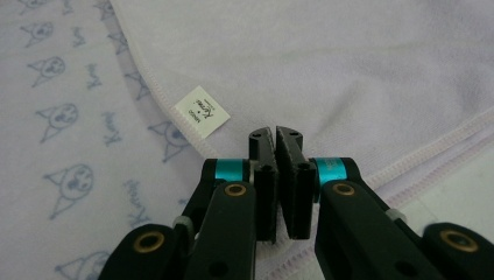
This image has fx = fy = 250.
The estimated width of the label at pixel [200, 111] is 2 centimeters.
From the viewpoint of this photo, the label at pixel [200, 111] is 16 centimeters away.
